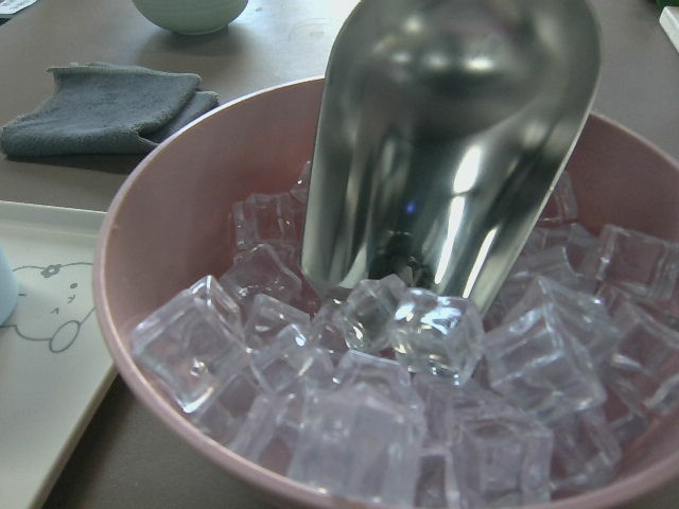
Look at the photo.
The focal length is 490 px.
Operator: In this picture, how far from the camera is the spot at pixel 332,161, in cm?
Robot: 19.3 cm
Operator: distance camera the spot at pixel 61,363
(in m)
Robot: 0.235 m
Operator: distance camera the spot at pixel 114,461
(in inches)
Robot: 8.0 in
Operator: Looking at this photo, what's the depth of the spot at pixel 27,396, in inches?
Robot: 8.8 in
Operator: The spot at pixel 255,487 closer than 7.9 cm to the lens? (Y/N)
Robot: N
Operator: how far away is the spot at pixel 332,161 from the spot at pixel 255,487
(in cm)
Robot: 12.3 cm
